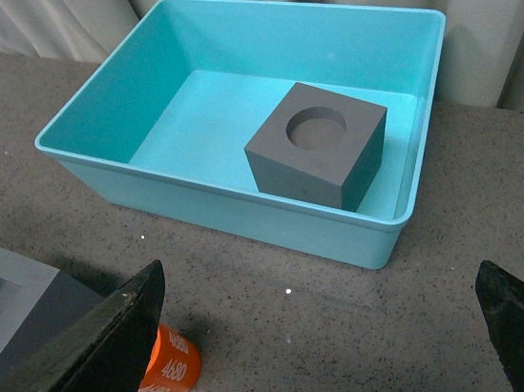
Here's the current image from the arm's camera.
Operator: For the fingers to point straight at the orange cylinder at pixel (174, 366), how much horizontal and vertical travel is needed, in centimetres? Digits only. Use signs: + is right and down.
Robot: [-8.1, 16.5]
Operator: how much distance between gripper fingers and the box at pixel (155, 133)
I need it in centimetres. Digits only.
Robot: 40.9
Operator: Along the approach vector, what's the offset from the TCP to the orange cylinder at pixel (174, 366), in centimetres? Digits only.
Robot: 8.4
